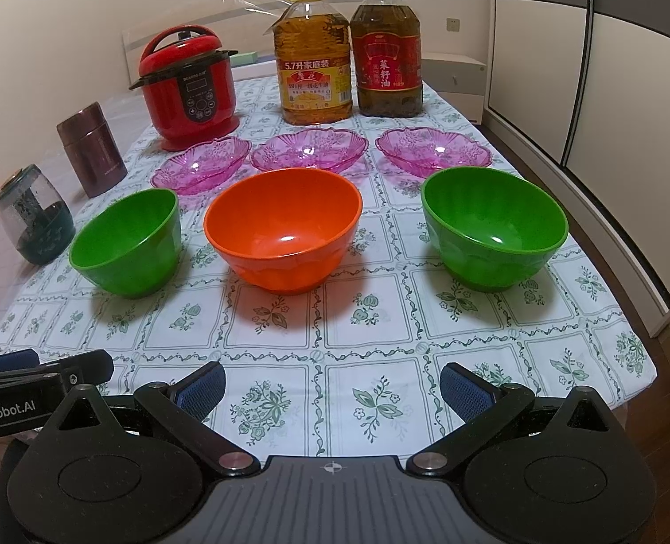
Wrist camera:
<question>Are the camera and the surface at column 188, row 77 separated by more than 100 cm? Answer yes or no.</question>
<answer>no</answer>
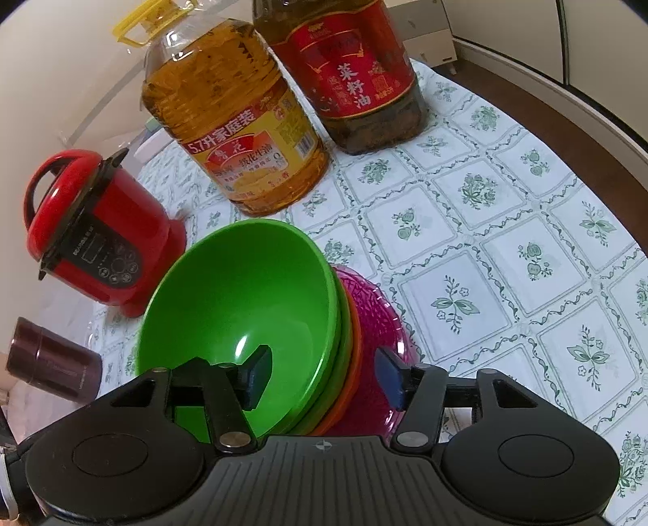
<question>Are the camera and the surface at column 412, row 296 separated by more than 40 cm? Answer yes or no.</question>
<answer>no</answer>
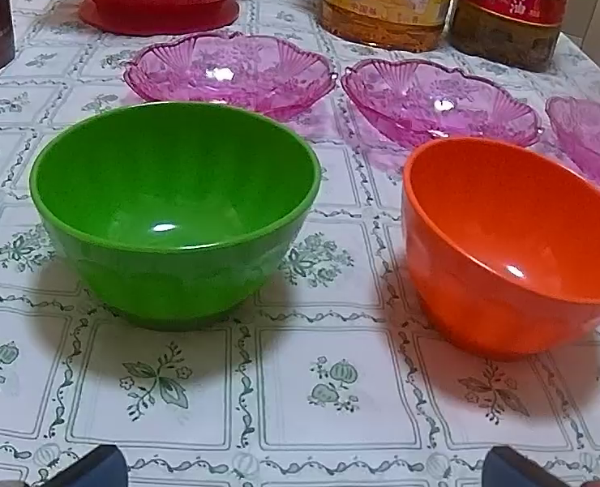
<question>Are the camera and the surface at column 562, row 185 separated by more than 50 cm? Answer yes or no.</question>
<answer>no</answer>
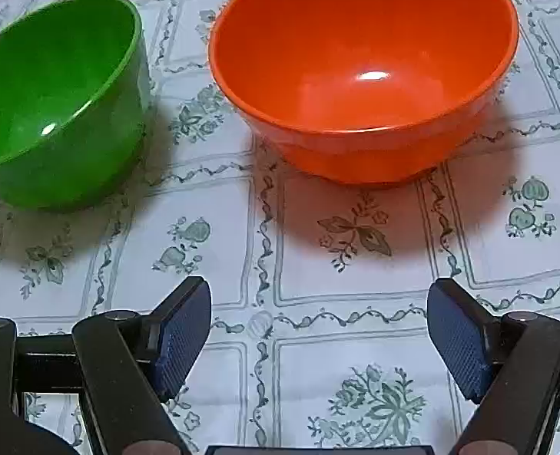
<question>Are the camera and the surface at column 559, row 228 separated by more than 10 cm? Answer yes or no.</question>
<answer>yes</answer>
